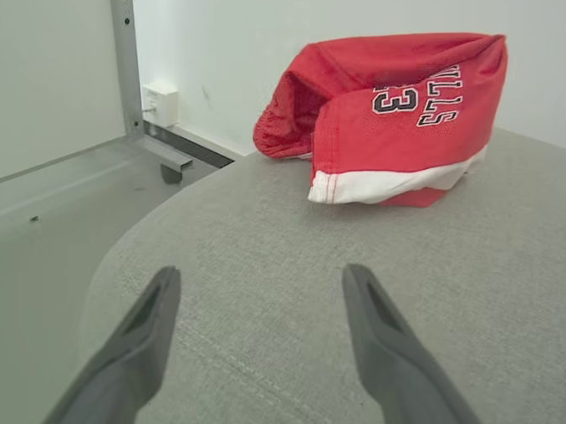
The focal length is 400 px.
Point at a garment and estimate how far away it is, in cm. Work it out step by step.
Position in the image: (379, 109)
Opposite edges: (258, 120), (492, 120)
Size in pixels = 492 - 258 = 234 px
Real size ≈ 18.0 cm
Distance from the camera = focal length × real size / size in pixels = 400 × 18.0 / 234 = 30.8 cm
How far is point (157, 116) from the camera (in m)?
1.000
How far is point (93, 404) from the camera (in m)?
0.069
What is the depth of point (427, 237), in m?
0.277
